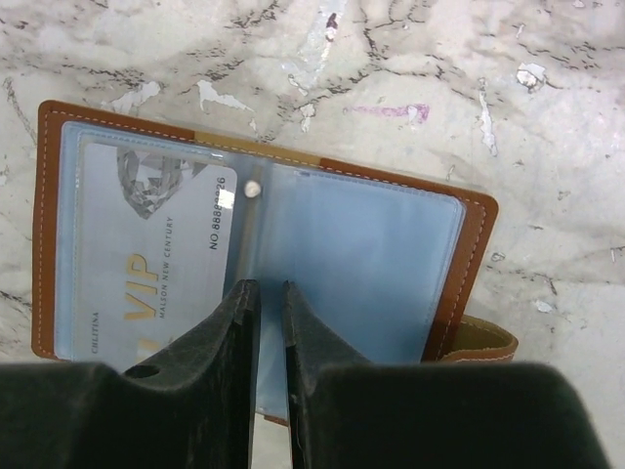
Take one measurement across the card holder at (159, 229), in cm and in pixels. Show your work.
Real size ≈ 17.8 cm
Edges: (35, 229), (504, 331)
Apparent size = √((504 - 35)² + (331 - 229)²) = 480 px
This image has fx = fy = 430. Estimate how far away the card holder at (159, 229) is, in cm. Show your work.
Distance from the camera = focal length · real size / apparent size = 430 · 17.8 / 480 = 15.9 cm
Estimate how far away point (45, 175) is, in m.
0.160
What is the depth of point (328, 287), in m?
0.147
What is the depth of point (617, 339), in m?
0.139
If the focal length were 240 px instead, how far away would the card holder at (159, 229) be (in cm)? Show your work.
Distance from the camera = focal length · real size / apparent size = 240 · 17.8 / 480 = 8.9 cm
